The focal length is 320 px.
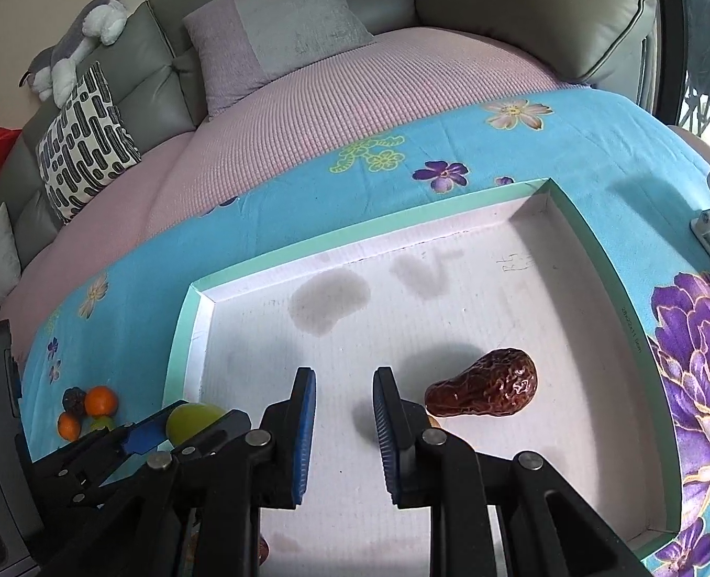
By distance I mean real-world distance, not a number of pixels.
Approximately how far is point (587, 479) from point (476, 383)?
8.8cm

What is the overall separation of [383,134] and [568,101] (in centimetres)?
23.7

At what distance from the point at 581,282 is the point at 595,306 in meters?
0.02

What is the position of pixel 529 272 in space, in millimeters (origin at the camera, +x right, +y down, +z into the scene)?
(112, -11, 185)

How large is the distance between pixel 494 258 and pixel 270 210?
0.709 feet

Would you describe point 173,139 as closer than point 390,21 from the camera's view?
No

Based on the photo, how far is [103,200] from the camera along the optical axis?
0.63 m

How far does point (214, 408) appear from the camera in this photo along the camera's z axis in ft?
0.58

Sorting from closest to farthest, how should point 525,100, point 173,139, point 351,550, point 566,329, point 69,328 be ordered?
point 351,550
point 566,329
point 525,100
point 69,328
point 173,139

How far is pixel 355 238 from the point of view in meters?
0.22

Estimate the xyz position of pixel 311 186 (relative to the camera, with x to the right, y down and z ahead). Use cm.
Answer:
(-4.3, -10.3, 31.1)

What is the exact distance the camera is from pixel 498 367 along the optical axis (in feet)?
0.44

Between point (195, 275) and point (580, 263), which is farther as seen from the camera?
point (195, 275)

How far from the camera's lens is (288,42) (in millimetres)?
524

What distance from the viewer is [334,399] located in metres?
0.18

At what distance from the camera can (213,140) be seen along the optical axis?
50.7 centimetres

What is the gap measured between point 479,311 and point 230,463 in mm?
161

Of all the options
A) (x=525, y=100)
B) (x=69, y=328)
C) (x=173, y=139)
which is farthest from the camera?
(x=173, y=139)

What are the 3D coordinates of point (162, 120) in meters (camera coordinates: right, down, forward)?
(-0.571, -0.510, 0.739)

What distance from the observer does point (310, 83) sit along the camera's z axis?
48.3 cm

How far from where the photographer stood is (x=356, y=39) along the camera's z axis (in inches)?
21.00

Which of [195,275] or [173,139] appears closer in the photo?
[195,275]

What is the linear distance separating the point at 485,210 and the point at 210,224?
0.951 feet
